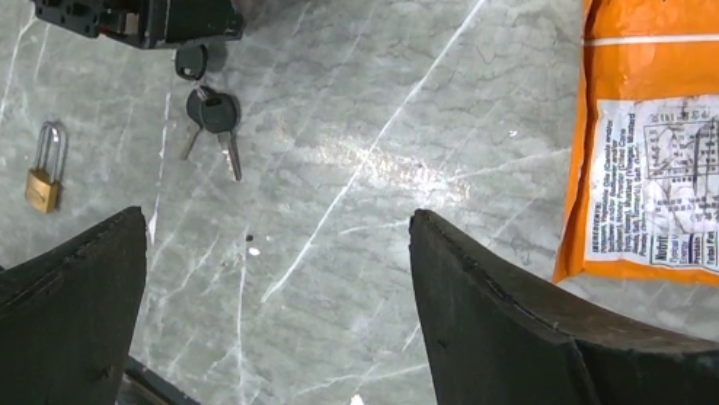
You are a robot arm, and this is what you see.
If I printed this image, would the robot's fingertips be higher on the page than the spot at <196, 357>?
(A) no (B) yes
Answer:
(B)
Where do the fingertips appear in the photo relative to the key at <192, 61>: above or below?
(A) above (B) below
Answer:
(B)
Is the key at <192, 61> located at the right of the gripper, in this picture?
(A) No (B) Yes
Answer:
(A)
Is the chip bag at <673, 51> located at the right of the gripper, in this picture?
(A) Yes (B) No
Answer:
(A)
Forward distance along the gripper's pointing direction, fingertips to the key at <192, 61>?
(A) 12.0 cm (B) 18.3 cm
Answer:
(B)
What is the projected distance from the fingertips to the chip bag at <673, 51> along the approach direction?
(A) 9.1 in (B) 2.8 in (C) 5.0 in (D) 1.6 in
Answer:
(B)
